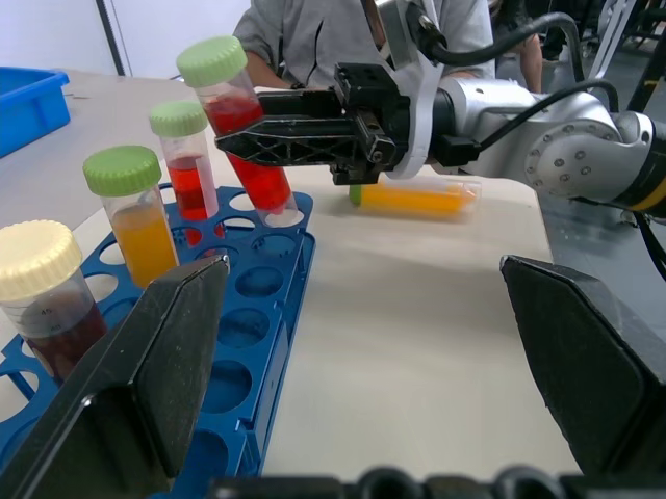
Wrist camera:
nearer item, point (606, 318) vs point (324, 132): Point (606, 318)
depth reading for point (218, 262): 9.3 cm
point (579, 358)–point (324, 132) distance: 17.5 cm
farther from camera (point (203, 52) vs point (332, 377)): Point (332, 377)
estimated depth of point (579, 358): 7.2 cm
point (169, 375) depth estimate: 6.7 cm
